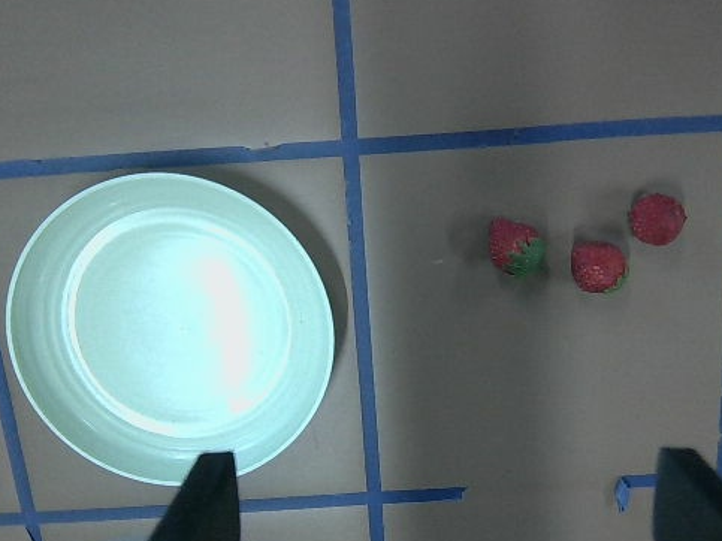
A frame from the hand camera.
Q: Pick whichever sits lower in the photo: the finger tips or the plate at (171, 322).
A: the finger tips
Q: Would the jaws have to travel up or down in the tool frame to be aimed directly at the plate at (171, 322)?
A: down
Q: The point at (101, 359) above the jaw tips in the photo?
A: yes
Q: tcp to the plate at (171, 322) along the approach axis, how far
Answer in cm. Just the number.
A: 28.0
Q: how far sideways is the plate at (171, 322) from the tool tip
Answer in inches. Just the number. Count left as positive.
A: 6.3
